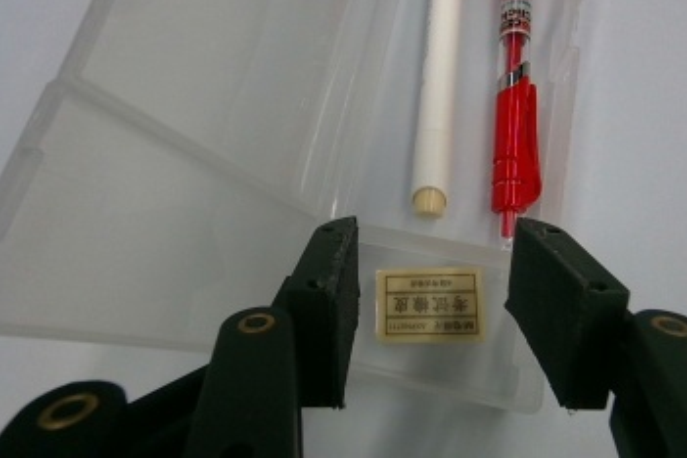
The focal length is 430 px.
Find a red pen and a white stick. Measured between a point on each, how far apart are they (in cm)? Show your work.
Red pen: at (515, 136), depth ≈ 14.3 cm
White stick: at (437, 96), depth ≈ 14.8 cm
Difference across the image ≈ 3.0 cm
Depth difference = 14.8 - 14.3 = 0.5 cm
Total distance = sqrt(difference across the image^2 + depth difference^2) = sqrt(3.0^2 + 0.5^2) = 3.0 cm
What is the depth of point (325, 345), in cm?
7.4
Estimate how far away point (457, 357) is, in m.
0.14
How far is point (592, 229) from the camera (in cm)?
14.6
